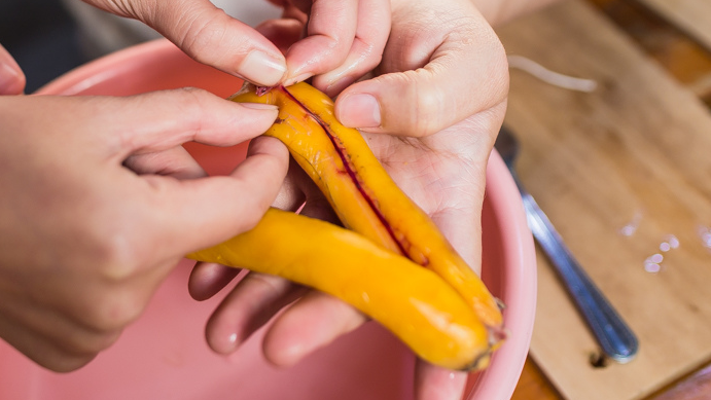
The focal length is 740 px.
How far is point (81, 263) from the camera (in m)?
0.241
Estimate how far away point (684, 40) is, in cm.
47.9
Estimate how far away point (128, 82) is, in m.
0.406
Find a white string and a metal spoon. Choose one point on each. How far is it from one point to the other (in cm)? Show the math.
White string: pixel (552, 75), depth ~ 46.2 cm
Metal spoon: pixel (572, 270), depth ~ 36.9 cm
Offset in the image plane ~ 10.4 cm
Depth offset = 46.2 - 36.9 = 9.3 cm
Distance = sqrt(offset in the image plane**2 + depth offset**2) = sqrt(10.4**2 + 9.3**2) = 14.0 cm
